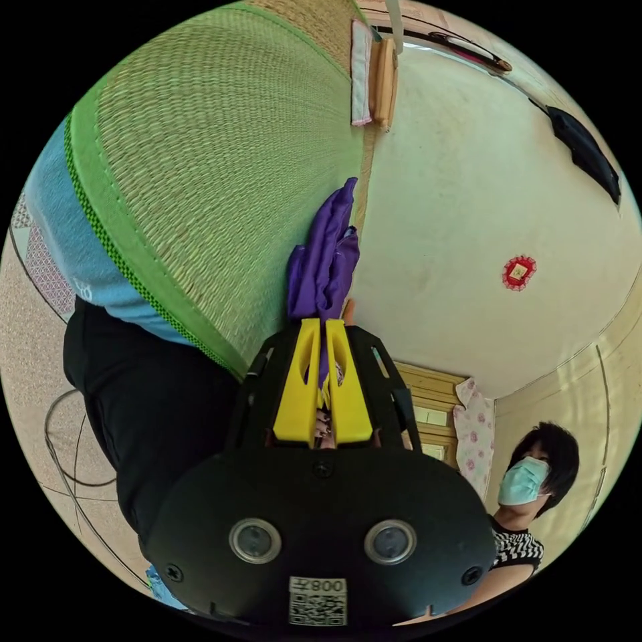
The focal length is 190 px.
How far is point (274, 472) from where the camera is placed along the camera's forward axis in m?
0.046

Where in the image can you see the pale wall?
(468, 221)

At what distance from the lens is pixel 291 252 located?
0.332 m

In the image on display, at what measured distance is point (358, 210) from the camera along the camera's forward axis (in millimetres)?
971

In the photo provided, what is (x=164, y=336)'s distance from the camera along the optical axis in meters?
0.155

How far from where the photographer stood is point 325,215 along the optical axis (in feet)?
1.257
